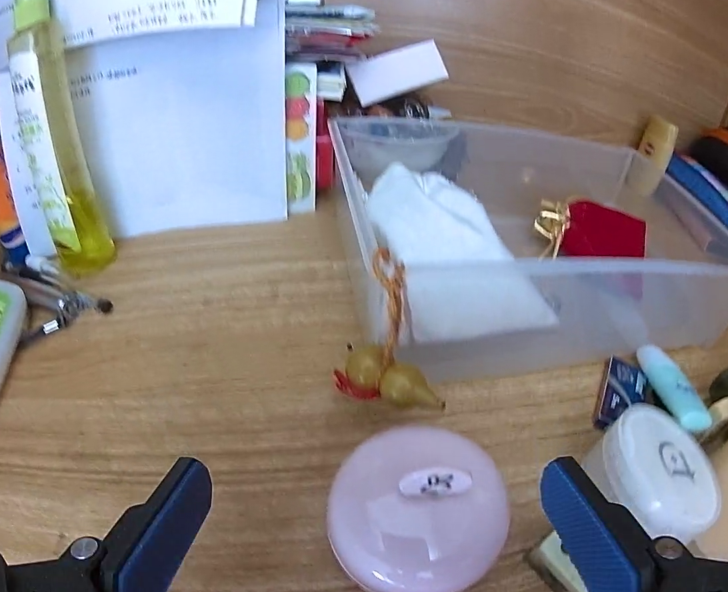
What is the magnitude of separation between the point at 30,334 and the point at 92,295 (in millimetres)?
49

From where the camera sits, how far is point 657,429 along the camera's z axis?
13.3cm

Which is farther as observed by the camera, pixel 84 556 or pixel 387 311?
pixel 387 311

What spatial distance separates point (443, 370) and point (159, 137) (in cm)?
22.4

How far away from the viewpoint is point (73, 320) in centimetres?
20.3

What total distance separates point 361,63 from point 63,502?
1.056ft

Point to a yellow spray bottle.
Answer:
(48, 136)

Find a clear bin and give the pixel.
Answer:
(705, 309)

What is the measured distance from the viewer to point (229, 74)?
211mm

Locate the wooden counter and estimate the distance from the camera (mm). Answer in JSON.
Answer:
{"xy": [258, 343], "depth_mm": 200}

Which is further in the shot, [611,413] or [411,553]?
[611,413]

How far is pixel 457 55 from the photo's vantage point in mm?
330

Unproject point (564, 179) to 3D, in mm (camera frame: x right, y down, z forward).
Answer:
(159, -98, 294)

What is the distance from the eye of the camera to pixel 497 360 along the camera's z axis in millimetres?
183

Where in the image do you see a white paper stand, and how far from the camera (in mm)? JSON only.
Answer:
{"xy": [178, 129], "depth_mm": 229}

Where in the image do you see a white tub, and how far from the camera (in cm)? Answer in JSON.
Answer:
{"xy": [661, 473], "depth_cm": 11.6}

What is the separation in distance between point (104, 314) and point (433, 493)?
20.7cm

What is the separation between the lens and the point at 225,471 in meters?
0.148

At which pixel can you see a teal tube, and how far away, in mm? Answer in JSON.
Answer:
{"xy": [675, 386], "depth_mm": 156}

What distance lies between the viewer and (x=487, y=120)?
375mm

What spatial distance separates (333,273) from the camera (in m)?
0.244

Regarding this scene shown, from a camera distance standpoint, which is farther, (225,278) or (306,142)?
(306,142)

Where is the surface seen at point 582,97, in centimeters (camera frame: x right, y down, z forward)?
(23.0, -22.3, 36.1)
